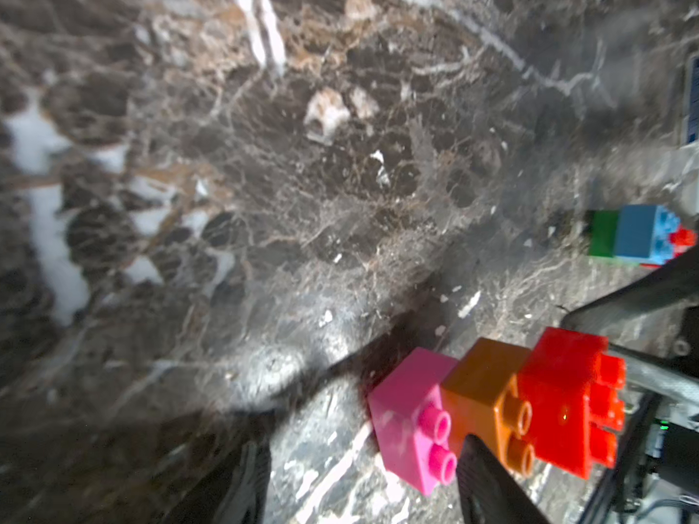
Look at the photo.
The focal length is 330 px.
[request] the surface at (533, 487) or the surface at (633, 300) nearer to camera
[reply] surface at (633, 300)
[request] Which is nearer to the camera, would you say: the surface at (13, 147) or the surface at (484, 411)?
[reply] surface at (13, 147)
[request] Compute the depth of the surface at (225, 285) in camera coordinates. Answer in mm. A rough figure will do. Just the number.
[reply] 87
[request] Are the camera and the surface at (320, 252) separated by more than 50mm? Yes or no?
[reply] Yes
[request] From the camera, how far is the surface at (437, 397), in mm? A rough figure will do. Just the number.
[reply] 109
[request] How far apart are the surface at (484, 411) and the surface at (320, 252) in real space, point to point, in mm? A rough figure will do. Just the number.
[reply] 67
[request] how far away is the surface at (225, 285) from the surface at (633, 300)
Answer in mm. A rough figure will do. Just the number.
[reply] 139
